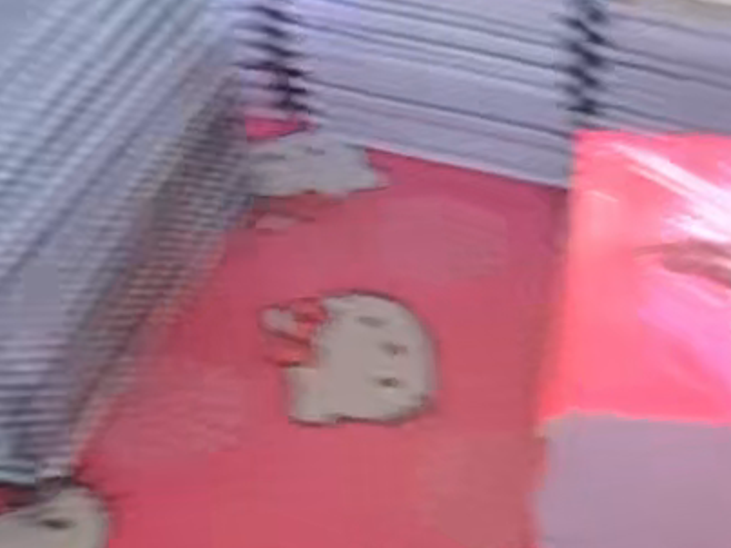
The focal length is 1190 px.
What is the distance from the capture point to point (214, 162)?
0.572 metres

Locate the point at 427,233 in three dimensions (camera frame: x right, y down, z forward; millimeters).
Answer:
(31, -20, 597)

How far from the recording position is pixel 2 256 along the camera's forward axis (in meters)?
0.436

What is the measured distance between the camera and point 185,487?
49.5 centimetres

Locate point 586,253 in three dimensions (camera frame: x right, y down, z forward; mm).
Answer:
(80, -8, 428)

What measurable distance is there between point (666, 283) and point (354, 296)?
193 millimetres

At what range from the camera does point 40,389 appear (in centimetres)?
47.4

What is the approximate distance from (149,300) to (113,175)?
73 millimetres

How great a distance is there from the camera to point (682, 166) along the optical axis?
0.460 metres

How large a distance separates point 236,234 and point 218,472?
0.149 meters

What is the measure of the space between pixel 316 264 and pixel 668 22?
7.98 inches

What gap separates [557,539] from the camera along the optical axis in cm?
43.8

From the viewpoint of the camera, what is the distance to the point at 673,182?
0.454 metres

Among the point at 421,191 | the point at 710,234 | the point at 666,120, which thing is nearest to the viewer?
the point at 710,234

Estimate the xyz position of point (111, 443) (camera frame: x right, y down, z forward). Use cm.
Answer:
(-10.4, 7.1, 50.8)

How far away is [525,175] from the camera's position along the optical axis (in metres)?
0.628

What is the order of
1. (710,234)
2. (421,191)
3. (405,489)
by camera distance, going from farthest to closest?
(421,191)
(405,489)
(710,234)

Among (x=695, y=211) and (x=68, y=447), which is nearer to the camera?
(x=695, y=211)

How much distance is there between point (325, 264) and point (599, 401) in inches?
9.06

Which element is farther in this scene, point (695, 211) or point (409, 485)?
point (409, 485)

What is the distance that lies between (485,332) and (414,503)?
94 millimetres

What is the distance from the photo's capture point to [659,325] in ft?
1.304

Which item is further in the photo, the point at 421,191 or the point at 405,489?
the point at 421,191
